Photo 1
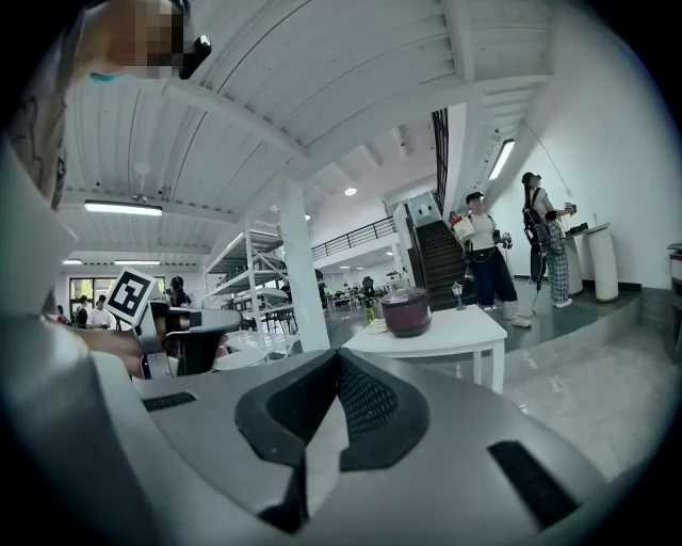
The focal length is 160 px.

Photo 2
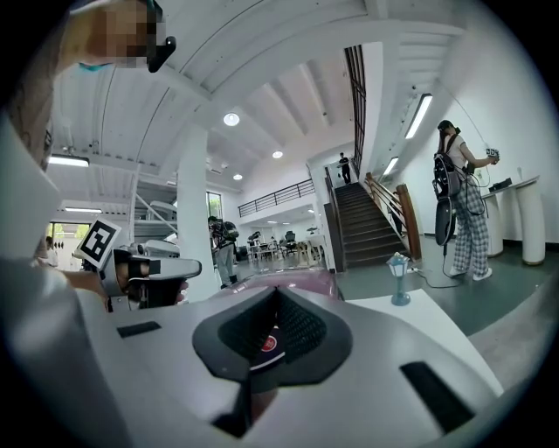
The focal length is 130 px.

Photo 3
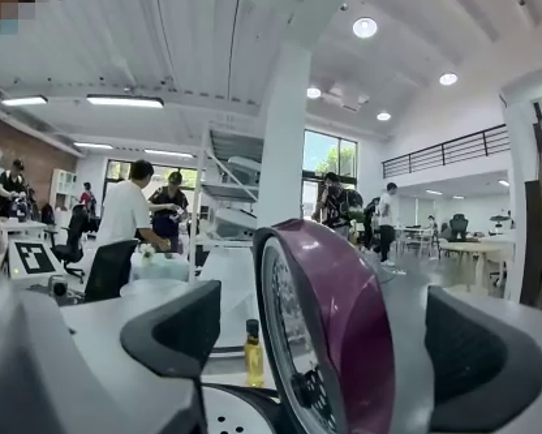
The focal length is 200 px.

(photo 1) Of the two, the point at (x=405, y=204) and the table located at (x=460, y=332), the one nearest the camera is the table located at (x=460, y=332).
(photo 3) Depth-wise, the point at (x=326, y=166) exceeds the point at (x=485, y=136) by 4.2 m.
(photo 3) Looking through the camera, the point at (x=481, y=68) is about 2.7 m away.
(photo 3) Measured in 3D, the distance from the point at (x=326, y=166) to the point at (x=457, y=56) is 6.2 m.
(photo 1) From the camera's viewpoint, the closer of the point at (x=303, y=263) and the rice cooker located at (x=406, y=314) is the rice cooker located at (x=406, y=314).
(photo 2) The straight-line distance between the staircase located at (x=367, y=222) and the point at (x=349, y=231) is 0.5 m.
